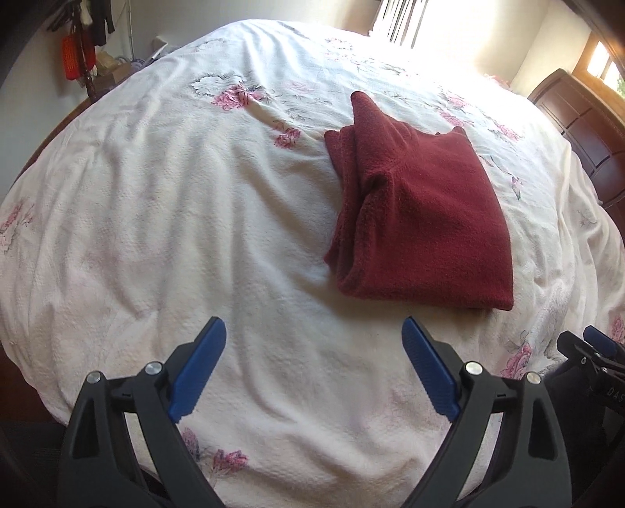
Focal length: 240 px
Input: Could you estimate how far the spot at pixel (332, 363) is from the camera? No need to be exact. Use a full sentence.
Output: Along the camera's viewing axis, the spot at pixel (332, 363) is 175 millimeters out.
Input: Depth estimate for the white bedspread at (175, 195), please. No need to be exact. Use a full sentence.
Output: Relative to the camera, the white bedspread at (175, 195) sits at a depth of 224 millimeters.
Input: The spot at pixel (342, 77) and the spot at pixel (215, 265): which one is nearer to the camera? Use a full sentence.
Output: For the spot at pixel (342, 77) versus the spot at pixel (215, 265), closer to the camera is the spot at pixel (215, 265).
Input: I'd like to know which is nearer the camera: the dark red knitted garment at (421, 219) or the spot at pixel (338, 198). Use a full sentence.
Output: Comparing the dark red knitted garment at (421, 219) with the spot at pixel (338, 198), the nearer to the camera is the dark red knitted garment at (421, 219).
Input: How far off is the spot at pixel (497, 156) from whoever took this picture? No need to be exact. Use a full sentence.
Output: In camera coordinates, the spot at pixel (497, 156) has a depth of 410 millimeters.
